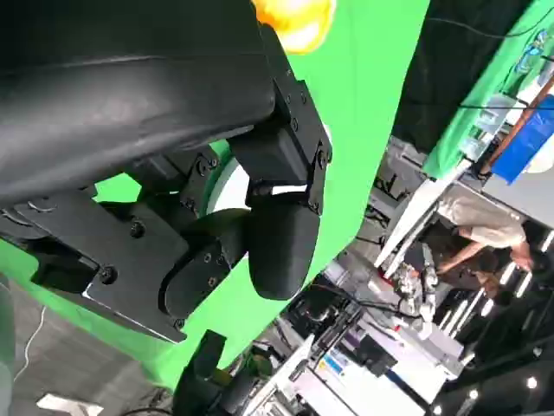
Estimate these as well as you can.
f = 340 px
### What's the distance to the spot at (480, 239) from the camera position?
A: 111.1 cm
B: 53.1 cm
C: 25.4 cm
D: 232.6 cm
D

### How far is the spot at (493, 104) located from the spot at (490, 89)?
A: 34.1 cm
B: 10.0 cm
C: 5.4 cm
D: 18.5 cm
C

### what depth is the spot at (493, 104) at
A: 159.7 cm
B: 23.3 cm
C: 84.0 cm
D: 44.2 cm
C

